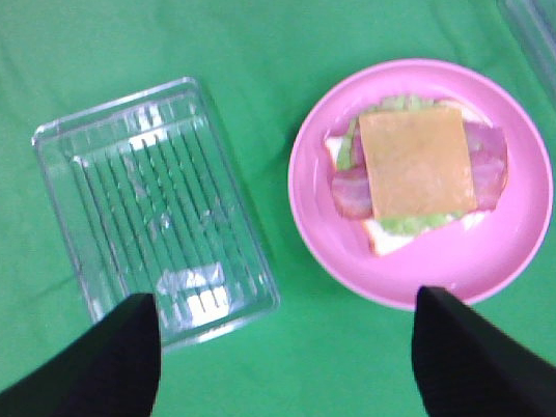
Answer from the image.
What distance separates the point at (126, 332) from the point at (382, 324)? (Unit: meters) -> 0.353
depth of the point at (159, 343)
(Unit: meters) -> 0.121
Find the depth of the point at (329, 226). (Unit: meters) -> 0.425
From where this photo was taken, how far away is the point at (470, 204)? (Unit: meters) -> 0.404
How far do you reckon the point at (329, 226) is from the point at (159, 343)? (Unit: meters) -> 0.312
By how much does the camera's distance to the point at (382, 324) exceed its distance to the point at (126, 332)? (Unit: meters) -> 0.327
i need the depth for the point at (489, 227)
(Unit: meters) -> 0.427
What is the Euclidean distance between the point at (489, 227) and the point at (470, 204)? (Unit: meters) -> 0.039
